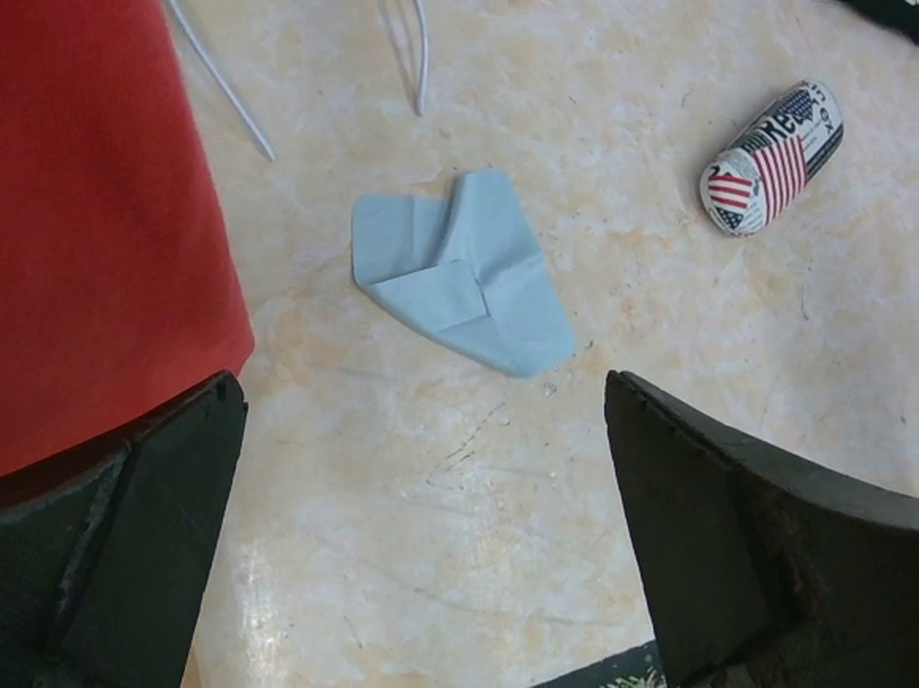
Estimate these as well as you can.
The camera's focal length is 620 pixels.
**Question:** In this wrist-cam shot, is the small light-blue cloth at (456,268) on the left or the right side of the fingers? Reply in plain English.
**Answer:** To bring the tool in line with the small light-blue cloth at (456,268), nudge it right.

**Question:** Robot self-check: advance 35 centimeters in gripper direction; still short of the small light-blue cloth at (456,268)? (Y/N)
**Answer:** N

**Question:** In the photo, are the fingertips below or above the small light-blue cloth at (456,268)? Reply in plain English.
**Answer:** In the photo, the fingertips are below the small light-blue cloth at (456,268).

